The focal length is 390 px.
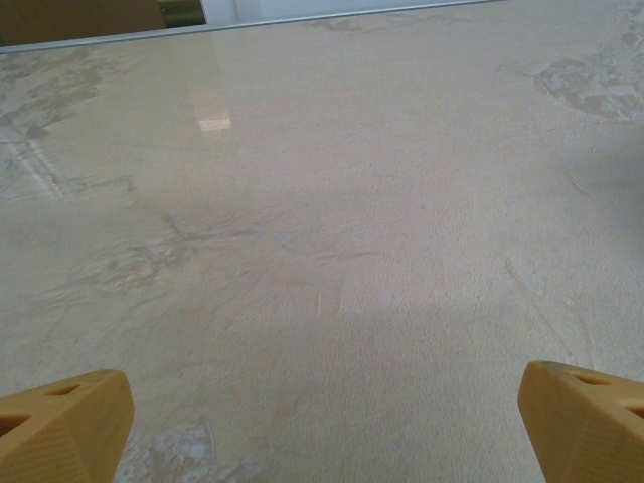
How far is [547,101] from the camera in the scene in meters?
0.268

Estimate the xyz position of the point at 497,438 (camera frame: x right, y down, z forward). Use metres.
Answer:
(0.066, 0.073, 0.142)

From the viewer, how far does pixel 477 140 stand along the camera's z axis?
246 millimetres

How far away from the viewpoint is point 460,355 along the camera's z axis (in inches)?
6.38

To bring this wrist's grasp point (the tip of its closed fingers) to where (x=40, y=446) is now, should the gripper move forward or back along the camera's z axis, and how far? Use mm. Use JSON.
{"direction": "back", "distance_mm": 27}

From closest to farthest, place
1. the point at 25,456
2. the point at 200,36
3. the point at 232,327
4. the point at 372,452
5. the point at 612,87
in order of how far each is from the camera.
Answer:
1. the point at 25,456
2. the point at 372,452
3. the point at 232,327
4. the point at 612,87
5. the point at 200,36

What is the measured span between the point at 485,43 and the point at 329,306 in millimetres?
274

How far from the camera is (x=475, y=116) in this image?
261mm

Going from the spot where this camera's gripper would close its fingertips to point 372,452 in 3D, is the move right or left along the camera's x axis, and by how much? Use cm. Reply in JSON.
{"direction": "right", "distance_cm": 1.9}

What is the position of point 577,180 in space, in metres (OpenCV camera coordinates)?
(0.147, -0.033, 0.220)

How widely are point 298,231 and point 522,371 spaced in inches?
4.74

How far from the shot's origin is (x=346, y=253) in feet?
0.649

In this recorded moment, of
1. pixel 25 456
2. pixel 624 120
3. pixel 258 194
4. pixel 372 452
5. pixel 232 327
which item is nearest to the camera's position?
pixel 25 456

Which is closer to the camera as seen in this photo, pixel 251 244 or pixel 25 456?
pixel 25 456

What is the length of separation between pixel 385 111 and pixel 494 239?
12.2 cm

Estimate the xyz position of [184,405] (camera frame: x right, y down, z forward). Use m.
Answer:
(-0.053, 0.066, 0.156)

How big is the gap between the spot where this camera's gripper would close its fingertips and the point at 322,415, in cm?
6.6

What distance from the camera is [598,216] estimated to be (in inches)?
8.01

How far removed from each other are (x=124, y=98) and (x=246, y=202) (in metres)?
0.159

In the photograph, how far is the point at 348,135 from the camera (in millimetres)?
256

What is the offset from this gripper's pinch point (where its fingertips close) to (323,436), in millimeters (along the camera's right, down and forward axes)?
(1, 40, 52)

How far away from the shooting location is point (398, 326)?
17.2 cm

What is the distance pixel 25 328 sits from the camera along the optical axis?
0.181 meters

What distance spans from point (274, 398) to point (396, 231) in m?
0.101

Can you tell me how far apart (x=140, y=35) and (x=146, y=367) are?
0.337 meters

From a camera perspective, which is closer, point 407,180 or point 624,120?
point 407,180

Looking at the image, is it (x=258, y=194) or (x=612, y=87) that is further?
(x=612, y=87)
